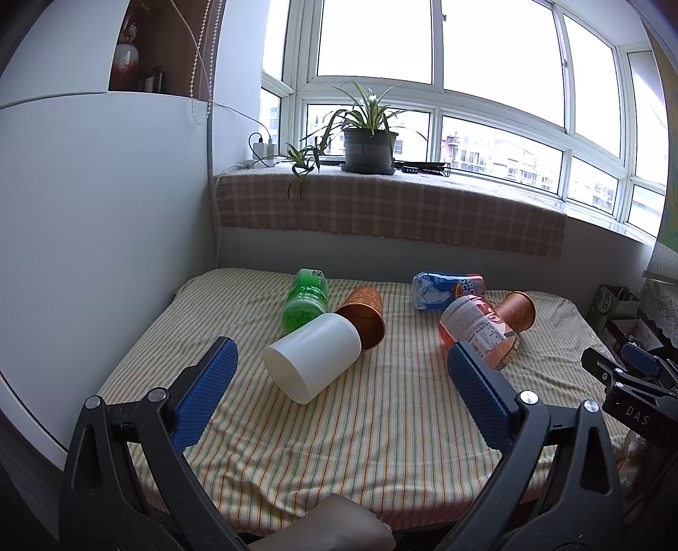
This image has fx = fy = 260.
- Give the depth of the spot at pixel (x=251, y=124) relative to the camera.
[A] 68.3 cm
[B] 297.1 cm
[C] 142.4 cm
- [A] 68.3 cm
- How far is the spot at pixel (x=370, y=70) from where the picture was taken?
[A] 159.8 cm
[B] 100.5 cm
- [B] 100.5 cm
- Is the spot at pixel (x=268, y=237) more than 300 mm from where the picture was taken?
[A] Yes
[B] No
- [A] Yes
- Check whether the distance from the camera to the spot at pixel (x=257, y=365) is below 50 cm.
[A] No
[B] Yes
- [B] Yes
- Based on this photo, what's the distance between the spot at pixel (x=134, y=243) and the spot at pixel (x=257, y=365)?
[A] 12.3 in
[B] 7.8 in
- [A] 12.3 in
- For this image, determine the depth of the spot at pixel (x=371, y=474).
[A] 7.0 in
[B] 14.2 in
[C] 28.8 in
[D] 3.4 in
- [A] 7.0 in
